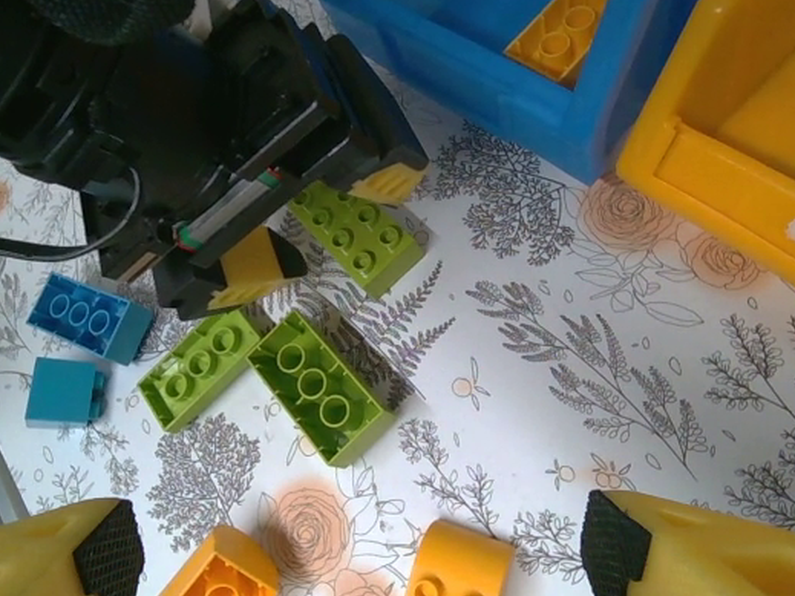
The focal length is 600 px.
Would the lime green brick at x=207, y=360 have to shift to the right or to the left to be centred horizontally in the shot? Right
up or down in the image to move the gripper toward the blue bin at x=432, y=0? Up
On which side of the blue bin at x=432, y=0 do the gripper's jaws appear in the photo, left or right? Left
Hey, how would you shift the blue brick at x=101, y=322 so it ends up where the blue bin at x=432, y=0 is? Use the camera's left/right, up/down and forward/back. Right 17.4 cm, then up 17.0 cm, then forward 0.2 cm
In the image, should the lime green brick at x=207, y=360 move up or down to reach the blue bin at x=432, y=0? Up
